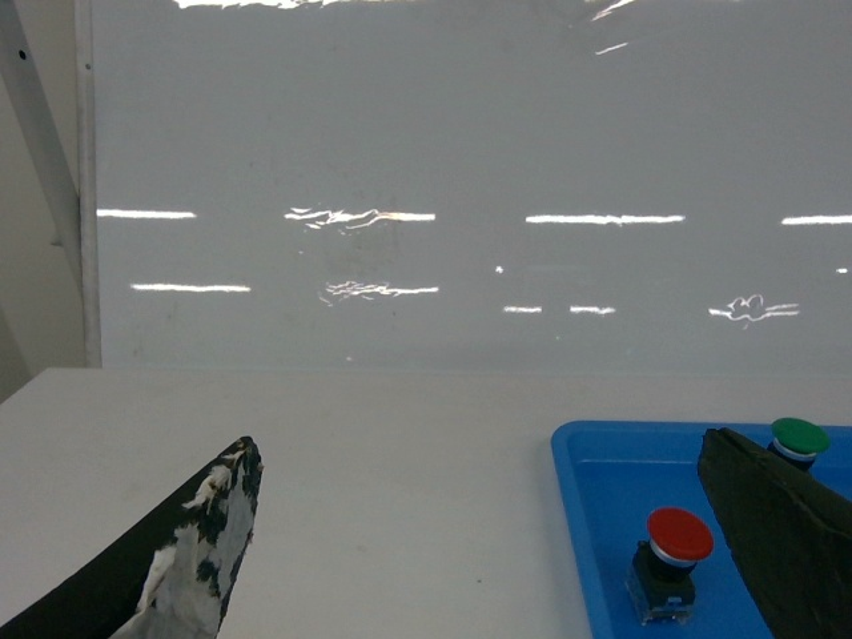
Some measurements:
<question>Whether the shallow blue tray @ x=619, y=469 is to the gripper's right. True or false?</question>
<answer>true</answer>
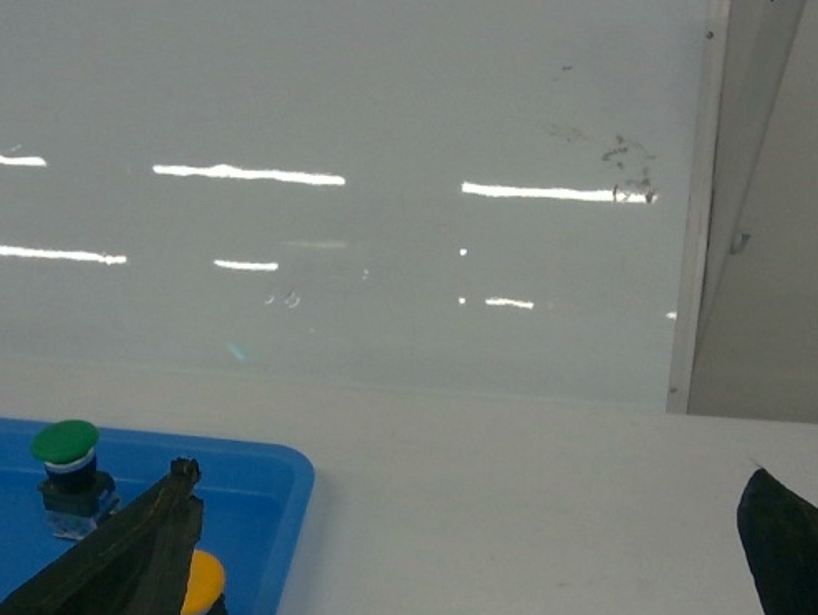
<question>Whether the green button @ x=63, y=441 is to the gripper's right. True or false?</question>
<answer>false</answer>
